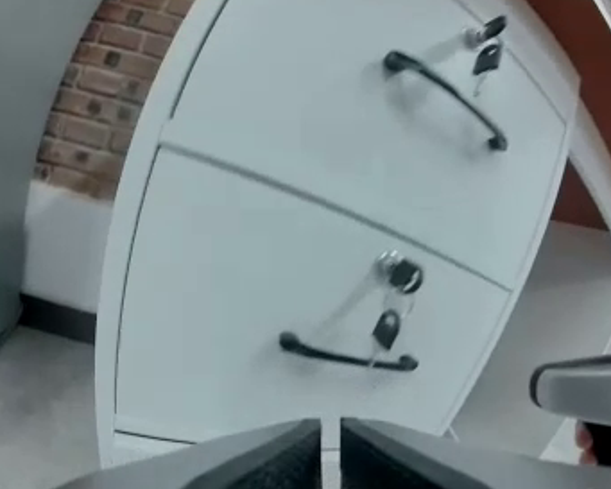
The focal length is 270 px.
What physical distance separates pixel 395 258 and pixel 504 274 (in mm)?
128

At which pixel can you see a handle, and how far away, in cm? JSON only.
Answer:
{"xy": [344, 359], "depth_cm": 16.8}

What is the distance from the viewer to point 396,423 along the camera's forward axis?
0.673 ft

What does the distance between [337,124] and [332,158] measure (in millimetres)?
19

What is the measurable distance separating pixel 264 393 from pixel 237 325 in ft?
0.18

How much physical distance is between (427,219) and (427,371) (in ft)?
0.43

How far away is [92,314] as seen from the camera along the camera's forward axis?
533 millimetres

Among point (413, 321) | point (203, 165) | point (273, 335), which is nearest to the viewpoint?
point (203, 165)

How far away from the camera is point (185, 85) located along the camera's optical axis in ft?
0.41

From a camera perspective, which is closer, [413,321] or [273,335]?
[273,335]

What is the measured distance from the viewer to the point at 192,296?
0.14 m

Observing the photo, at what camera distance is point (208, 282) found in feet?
0.47

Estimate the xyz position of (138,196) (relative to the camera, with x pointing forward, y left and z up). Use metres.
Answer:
(0.126, 0.083, 0.026)

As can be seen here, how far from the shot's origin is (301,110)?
0.14 m

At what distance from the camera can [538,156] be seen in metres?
0.19

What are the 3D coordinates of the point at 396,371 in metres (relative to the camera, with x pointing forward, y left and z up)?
(0.191, -0.072, -0.100)

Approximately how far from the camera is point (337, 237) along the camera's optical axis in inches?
6.22

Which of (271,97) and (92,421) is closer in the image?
(271,97)
